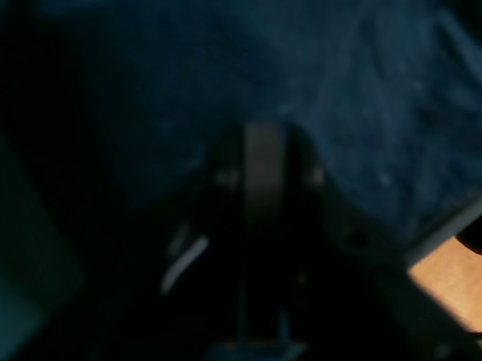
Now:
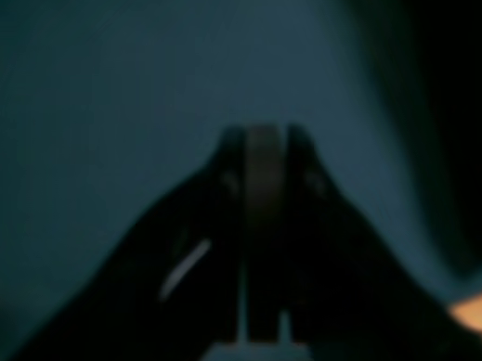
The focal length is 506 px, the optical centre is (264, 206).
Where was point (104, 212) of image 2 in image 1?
out of view
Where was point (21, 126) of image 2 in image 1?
out of view
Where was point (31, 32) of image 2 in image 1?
out of view
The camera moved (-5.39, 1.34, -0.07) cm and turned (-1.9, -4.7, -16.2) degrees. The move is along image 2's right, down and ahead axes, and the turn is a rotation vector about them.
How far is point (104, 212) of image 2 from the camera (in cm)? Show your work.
Match in image 1: out of view, so can't triangulate
Depth ~ 15.7 cm
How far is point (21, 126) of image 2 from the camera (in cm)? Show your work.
Match in image 1: out of view, so can't triangulate
Depth ~ 14.6 cm
